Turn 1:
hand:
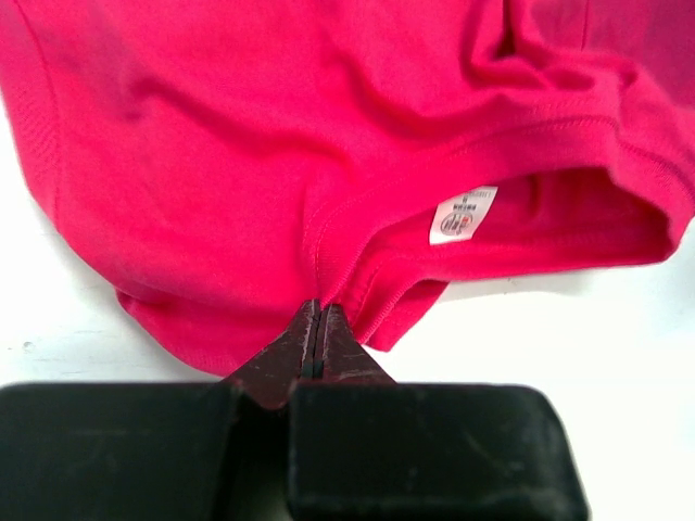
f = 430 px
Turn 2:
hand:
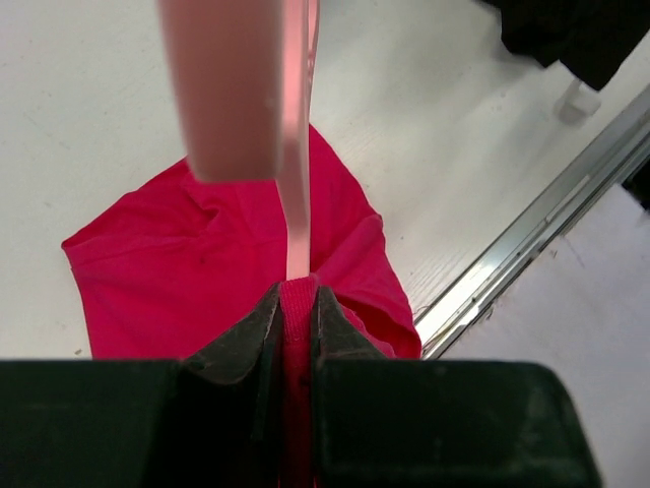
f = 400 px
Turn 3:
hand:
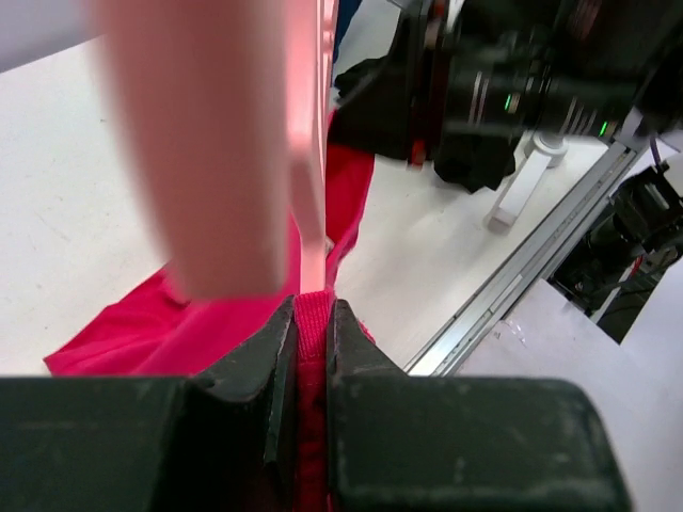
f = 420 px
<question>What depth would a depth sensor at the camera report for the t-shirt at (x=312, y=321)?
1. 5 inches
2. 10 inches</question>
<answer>1</answer>
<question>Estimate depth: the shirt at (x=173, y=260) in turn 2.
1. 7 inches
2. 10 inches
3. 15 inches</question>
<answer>3</answer>
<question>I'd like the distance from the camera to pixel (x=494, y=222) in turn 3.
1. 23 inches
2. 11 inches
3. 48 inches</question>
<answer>1</answer>
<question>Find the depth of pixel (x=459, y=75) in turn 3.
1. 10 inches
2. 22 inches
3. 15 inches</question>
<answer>1</answer>
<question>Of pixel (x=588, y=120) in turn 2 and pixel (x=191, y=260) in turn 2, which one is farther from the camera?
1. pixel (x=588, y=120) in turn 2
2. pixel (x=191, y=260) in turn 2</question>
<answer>1</answer>
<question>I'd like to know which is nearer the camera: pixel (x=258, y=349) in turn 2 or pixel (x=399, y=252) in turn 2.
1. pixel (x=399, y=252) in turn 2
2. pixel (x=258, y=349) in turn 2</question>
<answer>2</answer>
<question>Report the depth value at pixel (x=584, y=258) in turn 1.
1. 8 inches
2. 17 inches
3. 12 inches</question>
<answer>1</answer>
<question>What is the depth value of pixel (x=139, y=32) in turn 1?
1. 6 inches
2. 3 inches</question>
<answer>1</answer>
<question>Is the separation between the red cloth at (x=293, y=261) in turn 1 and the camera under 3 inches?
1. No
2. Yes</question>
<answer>1</answer>
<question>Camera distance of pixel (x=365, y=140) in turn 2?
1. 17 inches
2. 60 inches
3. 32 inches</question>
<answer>1</answer>
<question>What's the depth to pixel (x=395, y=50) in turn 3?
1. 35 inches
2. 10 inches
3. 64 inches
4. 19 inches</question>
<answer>2</answer>
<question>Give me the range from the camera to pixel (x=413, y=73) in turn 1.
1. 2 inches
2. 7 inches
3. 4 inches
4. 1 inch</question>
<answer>2</answer>
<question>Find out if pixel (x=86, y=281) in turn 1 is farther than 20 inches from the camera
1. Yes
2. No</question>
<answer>2</answer>
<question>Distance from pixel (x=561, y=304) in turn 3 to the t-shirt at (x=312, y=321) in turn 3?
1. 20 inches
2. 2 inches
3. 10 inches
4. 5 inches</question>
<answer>1</answer>
